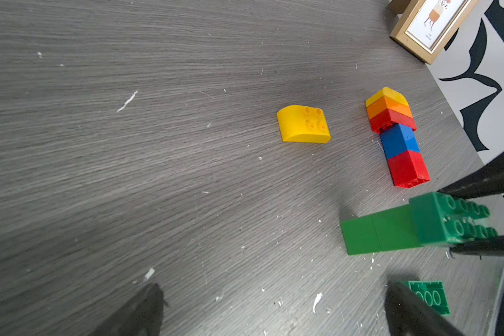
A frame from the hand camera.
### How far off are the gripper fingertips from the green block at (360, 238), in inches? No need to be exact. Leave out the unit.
6

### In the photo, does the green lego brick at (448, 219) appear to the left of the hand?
No

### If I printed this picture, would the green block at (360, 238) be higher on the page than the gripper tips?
Yes

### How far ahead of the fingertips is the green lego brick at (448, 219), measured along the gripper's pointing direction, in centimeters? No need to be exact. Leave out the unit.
6

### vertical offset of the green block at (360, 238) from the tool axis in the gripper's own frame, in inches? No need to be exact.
3 down

